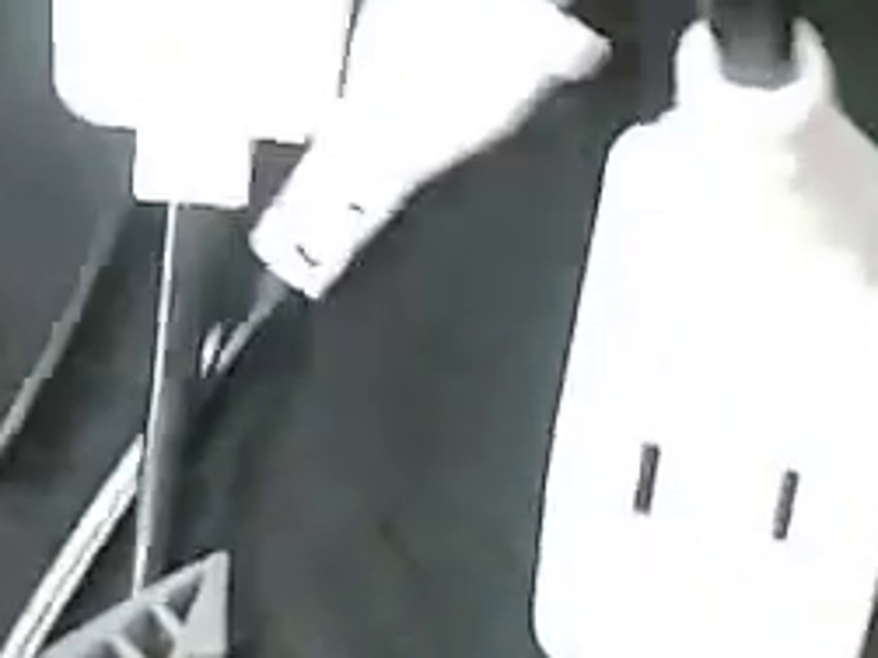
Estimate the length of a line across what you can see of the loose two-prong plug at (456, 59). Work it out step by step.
True size ≈ 2.0 cm
Edge pixels: (359, 17), (542, 96)
Size in pixels = √((542 - 359)² + (96 - 17)²) = 199 px
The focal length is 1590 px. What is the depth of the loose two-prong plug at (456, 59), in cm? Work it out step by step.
Depth = focal length × true size / size in pixels = 1590 × 2.0 / 199 = 16.0 cm
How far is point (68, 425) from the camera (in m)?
0.180
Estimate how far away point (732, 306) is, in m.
0.135
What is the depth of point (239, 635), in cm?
17.3
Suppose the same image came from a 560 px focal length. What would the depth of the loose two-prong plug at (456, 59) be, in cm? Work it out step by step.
Depth = focal length × true size / size in pixels = 560 × 2.0 / 199 = 5.6 cm
